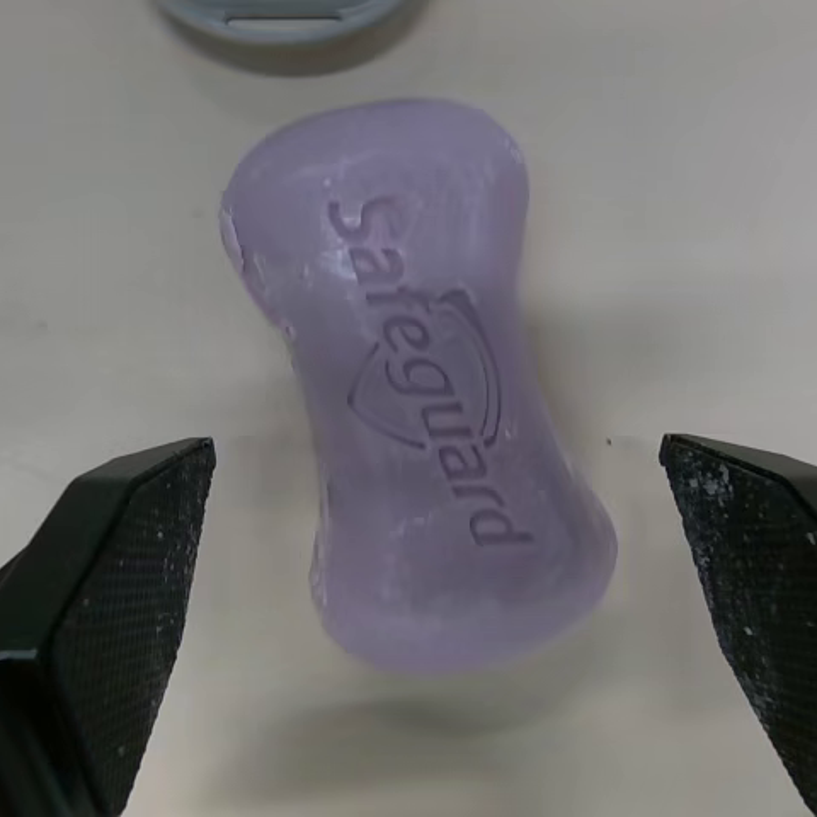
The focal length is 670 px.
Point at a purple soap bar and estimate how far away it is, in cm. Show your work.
Position in the image: (371, 220)
Edge pixels: (351, 109), (486, 664)
Size in the image = sqrt((486 - 351)^2 + (664 - 109)^2) = 571 px
Physical size: about 8.1 cm
Depth = focal length * physical size / size in the image = 670 * 8.1 / 571 = 9.5 cm
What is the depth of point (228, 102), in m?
0.111
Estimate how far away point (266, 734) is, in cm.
9.9
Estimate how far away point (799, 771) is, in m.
0.072
